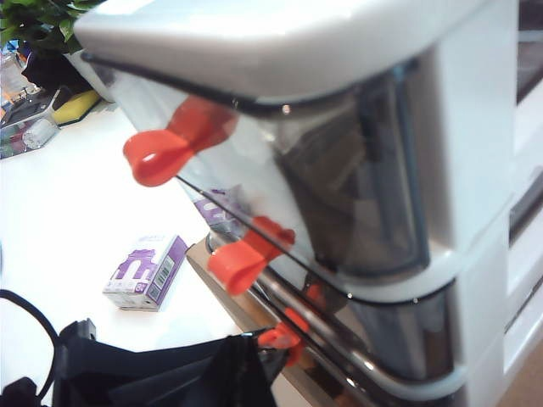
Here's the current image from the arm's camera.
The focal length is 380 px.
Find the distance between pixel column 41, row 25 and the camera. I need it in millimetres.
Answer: roughly 764 millimetres
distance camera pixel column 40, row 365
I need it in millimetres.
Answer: roughly 364 millimetres
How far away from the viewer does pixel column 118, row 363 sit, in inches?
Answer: roughly 6.1 inches
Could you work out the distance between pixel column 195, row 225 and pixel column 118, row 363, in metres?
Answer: roughly 0.297 metres
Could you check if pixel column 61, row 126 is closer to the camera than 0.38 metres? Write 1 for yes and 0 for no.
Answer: 0
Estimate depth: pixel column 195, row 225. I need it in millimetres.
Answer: roughly 447 millimetres
